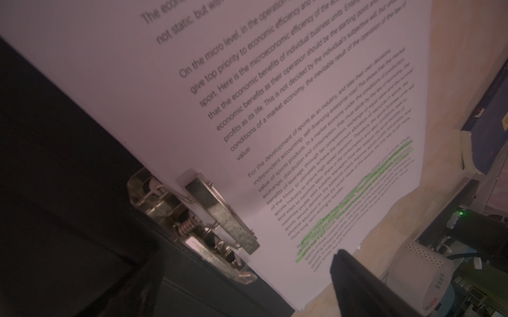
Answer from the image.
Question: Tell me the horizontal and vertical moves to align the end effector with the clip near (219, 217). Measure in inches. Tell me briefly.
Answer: Correction is 0.6 inches to the left and 0.6 inches up.

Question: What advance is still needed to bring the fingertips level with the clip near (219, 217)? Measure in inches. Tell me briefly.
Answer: Close to 0.6 inches.

